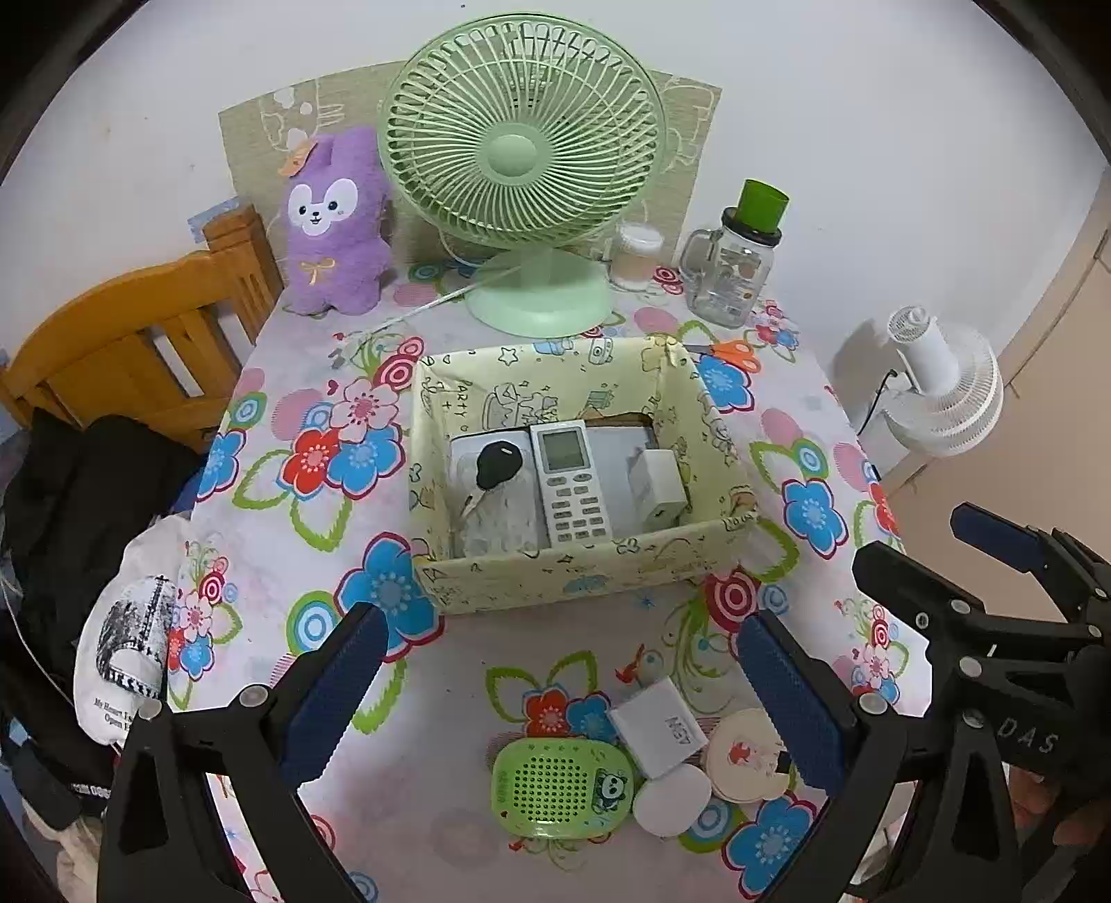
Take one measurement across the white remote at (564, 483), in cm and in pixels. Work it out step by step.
True size ≈ 4.3 cm
Opposite edges: (541, 488), (598, 477)
Size in pixels = √((598 − 541)² + (488 − 477)²) = 58 px
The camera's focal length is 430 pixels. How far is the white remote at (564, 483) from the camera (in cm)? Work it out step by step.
Distance from the camera = focal length × true size ÷ size in pixels = 430 × 4.3 ÷ 58 = 31.9 cm
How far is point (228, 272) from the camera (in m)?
0.376
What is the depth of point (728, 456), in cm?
25.5
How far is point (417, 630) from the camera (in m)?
0.273
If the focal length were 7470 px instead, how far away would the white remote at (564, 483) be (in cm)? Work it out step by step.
Distance from the camera = focal length × true size ÷ size in pixels = 7470 × 4.3 ÷ 58 = 553.8 cm
